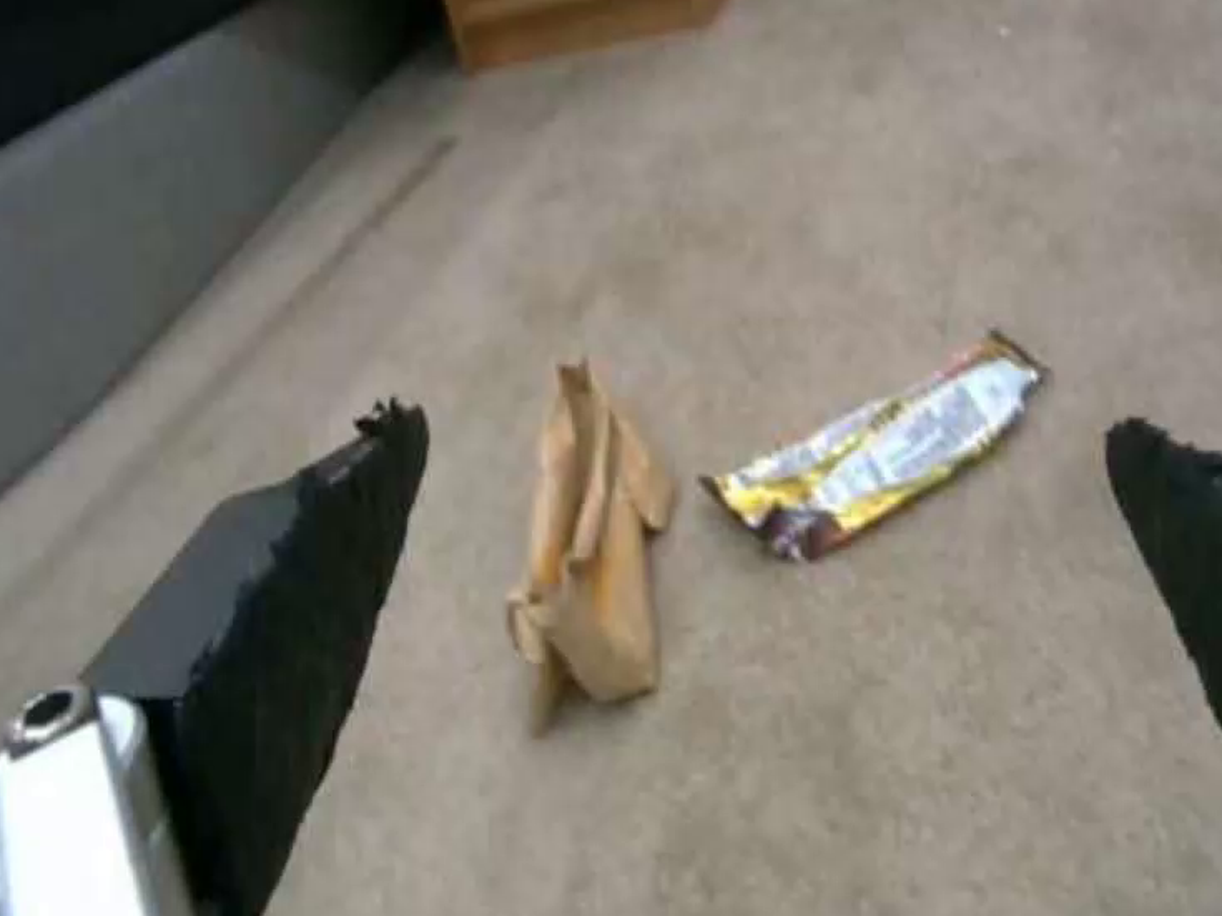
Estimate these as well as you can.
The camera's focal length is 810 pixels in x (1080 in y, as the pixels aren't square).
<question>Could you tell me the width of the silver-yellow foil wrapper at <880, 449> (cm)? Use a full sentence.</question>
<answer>The width across the silver-yellow foil wrapper at <880, 449> works out to 6.4 cm.</answer>
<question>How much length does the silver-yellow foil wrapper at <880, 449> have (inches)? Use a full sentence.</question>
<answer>The longest visible dimension of the silver-yellow foil wrapper at <880, 449> is 7.6 in.</answer>
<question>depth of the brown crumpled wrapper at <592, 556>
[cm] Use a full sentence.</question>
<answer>The camera sees the brown crumpled wrapper at <592, 556> at a depth of 42.7 cm.</answer>
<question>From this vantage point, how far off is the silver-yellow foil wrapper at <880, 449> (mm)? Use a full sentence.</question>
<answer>Relative to the camera, the silver-yellow foil wrapper at <880, 449> sits at a depth of 473 mm.</answer>
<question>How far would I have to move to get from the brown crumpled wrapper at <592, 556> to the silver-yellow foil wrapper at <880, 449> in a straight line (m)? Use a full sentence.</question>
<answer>From the brown crumpled wrapper at <592, 556> to the silver-yellow foil wrapper at <880, 449> it is 0.173 m.</answer>
